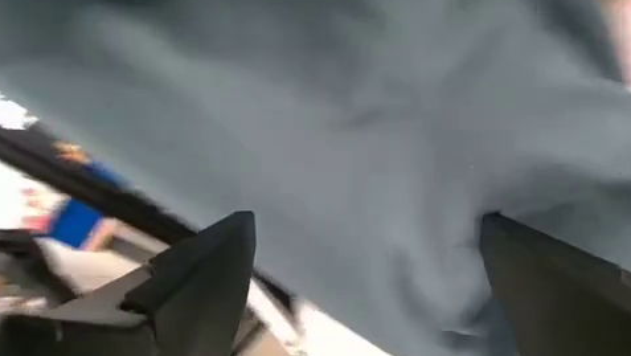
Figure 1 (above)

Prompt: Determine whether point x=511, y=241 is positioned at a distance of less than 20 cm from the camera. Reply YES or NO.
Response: YES

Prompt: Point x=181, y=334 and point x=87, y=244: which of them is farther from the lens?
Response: point x=87, y=244

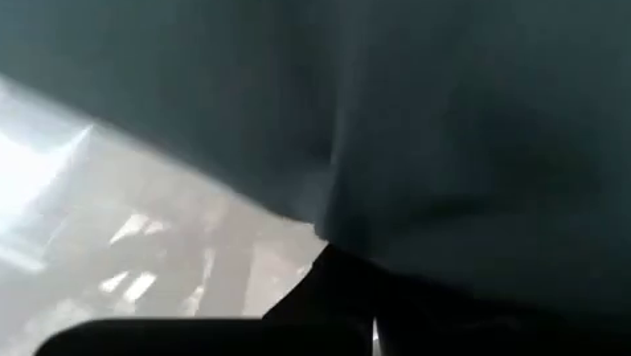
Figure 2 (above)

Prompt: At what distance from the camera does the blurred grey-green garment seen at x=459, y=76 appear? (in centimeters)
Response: 8.9

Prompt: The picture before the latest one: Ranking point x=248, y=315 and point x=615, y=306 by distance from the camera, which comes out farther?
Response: point x=248, y=315

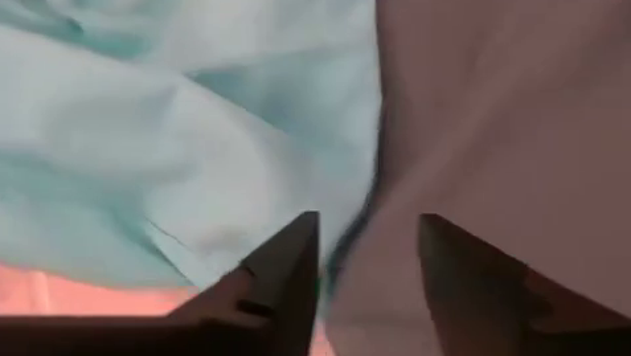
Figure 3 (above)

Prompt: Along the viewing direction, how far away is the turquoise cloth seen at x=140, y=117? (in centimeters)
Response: 23.2

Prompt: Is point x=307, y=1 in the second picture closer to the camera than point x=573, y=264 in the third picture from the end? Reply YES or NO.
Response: NO

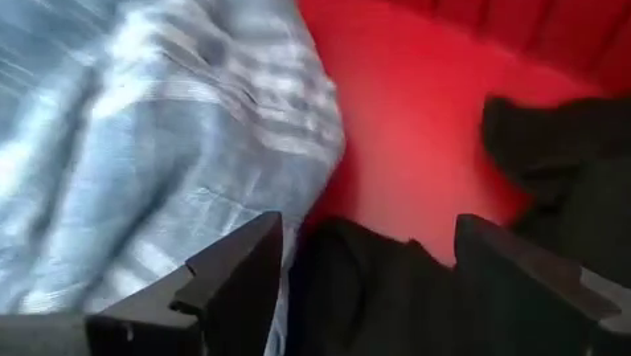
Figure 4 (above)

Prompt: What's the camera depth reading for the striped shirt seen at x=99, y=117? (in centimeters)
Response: 18.5

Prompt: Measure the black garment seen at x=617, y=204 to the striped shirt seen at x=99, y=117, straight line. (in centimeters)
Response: 22.8

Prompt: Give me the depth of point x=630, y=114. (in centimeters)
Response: 21.2

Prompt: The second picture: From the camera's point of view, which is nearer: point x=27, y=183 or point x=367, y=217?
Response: point x=367, y=217

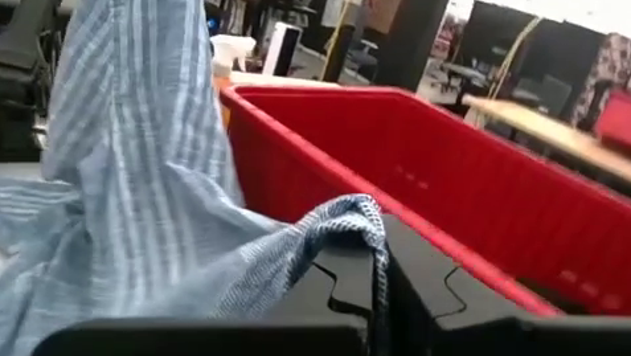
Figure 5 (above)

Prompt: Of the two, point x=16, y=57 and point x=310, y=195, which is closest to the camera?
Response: point x=310, y=195

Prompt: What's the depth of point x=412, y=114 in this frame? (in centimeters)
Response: 79.8

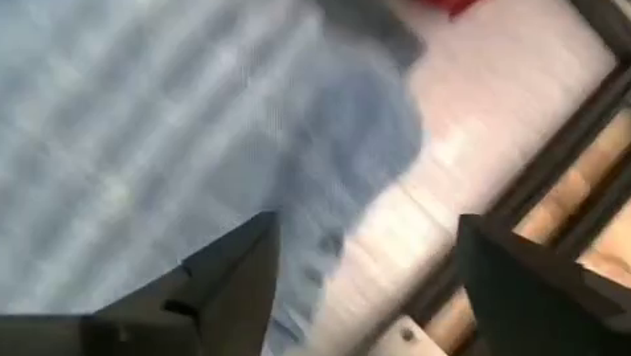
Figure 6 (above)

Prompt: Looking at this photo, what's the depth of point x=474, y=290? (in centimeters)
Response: 9.6

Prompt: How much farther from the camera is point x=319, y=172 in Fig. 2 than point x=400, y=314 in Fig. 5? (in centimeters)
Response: 4.4

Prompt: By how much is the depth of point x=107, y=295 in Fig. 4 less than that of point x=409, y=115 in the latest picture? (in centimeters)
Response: 13.2

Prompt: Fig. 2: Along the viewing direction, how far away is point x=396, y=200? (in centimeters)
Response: 10.3

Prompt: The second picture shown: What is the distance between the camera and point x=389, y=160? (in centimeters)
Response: 10.3

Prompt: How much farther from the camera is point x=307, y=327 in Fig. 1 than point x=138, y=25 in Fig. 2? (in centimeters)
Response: 51.4

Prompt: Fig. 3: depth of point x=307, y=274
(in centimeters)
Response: 8.3

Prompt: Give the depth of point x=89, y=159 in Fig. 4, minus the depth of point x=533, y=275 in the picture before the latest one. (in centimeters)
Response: -49.3

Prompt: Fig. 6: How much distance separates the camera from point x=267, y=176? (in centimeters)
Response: 30.0

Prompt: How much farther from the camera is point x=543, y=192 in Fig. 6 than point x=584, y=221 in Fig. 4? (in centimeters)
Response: 14.4

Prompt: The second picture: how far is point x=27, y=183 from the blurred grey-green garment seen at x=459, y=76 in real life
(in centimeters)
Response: 13.0

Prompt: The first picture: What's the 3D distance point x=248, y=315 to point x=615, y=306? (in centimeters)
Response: 74.1

